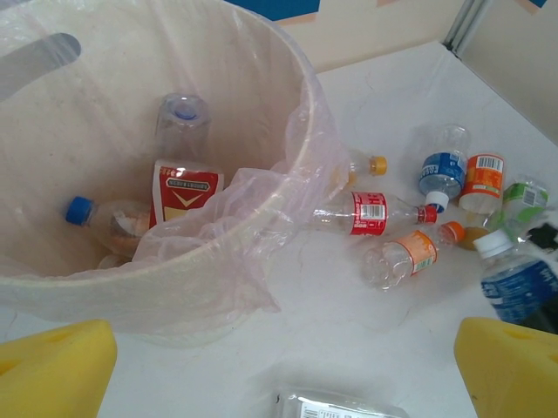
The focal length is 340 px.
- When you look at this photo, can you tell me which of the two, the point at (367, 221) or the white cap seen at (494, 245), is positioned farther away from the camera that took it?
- The point at (367, 221)
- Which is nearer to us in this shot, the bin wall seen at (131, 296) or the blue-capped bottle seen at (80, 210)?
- The bin wall
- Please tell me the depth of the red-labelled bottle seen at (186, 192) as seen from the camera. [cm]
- 31.2 cm
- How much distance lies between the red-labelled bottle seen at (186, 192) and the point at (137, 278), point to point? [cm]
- 16.5 cm
